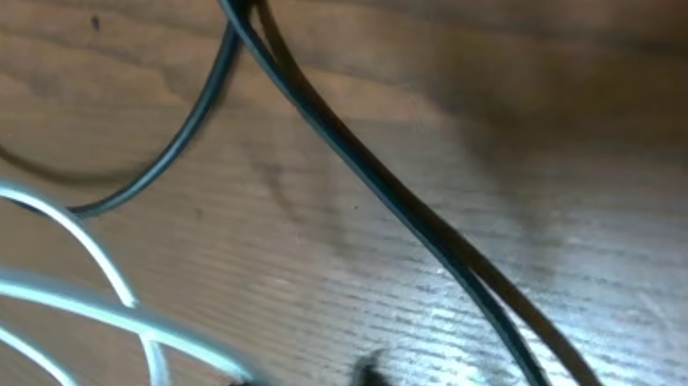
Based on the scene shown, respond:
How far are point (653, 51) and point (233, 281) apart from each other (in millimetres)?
133

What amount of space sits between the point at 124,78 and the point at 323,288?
10.4 cm

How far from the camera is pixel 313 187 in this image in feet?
0.548

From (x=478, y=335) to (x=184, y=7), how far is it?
131mm

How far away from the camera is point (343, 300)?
168 mm

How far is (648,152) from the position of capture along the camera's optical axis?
0.124 meters

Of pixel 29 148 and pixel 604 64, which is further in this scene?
pixel 29 148

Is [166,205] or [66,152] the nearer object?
[166,205]

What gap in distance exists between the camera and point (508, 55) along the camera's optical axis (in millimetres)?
135

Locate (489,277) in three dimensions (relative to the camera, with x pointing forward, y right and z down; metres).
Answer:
(0.145, 0.036, 0.021)

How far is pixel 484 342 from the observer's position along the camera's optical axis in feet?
0.488

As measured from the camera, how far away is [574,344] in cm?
13.8

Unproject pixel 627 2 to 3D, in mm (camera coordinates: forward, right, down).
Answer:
(122, 56, -38)

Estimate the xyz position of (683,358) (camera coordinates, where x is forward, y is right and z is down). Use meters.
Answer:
(0.127, 0.072, 0.036)

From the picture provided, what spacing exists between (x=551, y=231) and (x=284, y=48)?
0.282 feet

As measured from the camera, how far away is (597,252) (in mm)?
132

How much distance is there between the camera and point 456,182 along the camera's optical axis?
146 mm

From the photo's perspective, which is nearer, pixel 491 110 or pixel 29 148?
pixel 491 110

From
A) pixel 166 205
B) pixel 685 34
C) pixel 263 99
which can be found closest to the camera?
pixel 685 34

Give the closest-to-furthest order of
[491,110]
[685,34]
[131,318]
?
[685,34], [491,110], [131,318]

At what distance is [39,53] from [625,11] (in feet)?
0.673

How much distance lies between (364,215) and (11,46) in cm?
17.5

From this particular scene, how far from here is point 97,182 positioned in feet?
0.712
